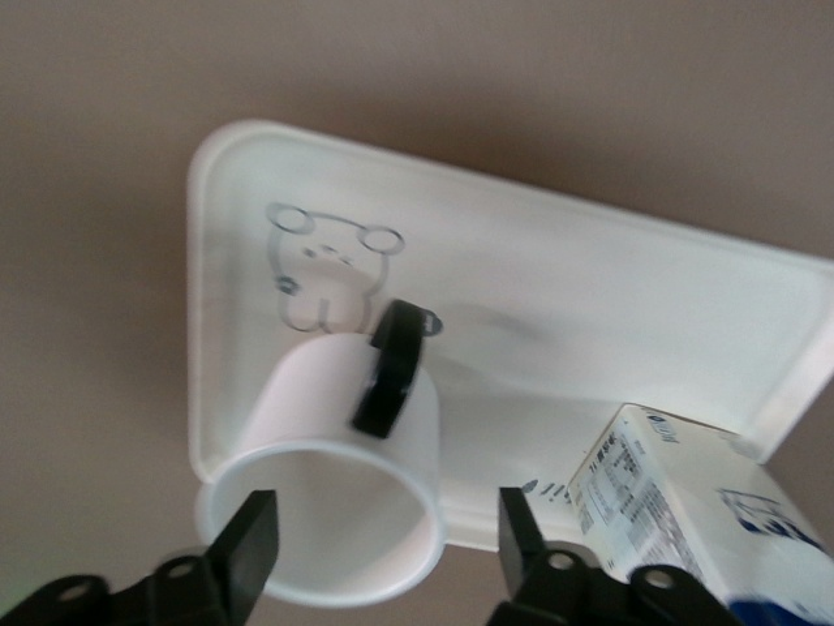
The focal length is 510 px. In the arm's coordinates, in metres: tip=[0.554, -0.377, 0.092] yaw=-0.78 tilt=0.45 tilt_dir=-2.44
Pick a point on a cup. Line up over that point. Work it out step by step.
Cup: at (340, 436)
Spot straight below the gripper: (394, 459)
Error right in the picture ≈ -0.019 m
Error up in the picture ≈ 0.009 m
Picture right, in the arm's axes = (cos(yaw), sin(yaw)) = (cos(-0.78), sin(-0.78)) = (0.711, -0.703)
Picture up, in the arm's axes = (-sin(yaw), cos(yaw)) = (0.703, 0.711)
Move = error right × picture right + error up × picture up = -0.019 × (0.711, -0.703) + 0.009 × (0.703, 0.711) = (-0.007, 0.020) m
Target = tip + move = (0.554, -0.377) + (-0.007, 0.020) = (0.547, -0.357) m
Length of the move = √((-0.007)² + 0.020²) = 0.021 m
Lined up already (within 0.02 m)? 0.021 ≥ 0.02, so no
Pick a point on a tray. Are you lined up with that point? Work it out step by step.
Tray: at (571, 307)
Spot straight below the gripper: (394, 459)
Error right in the picture ≈ 0.079 m
Error up in the picture ≈ 0.017 m
Picture right, in the arm's axes = (cos(yaw), sin(yaw)) = (cos(-0.78), sin(-0.78)) = (0.711, -0.703)
Picture up, in the arm's axes = (-sin(yaw), cos(yaw)) = (0.703, 0.711)
Move = error right × picture right + error up × picture up = 0.079 × (0.711, -0.703) + 0.017 × (0.703, 0.711) = (0.068, -0.043) m
Target = tip + move = (0.554, -0.377) + (0.068, -0.043) = (0.622, -0.420) m
Length of the move = √(0.068² + (-0.043)²) = 0.080 m
Lined up (within 0.02 m)? 0.080 ≥ 0.02, so no
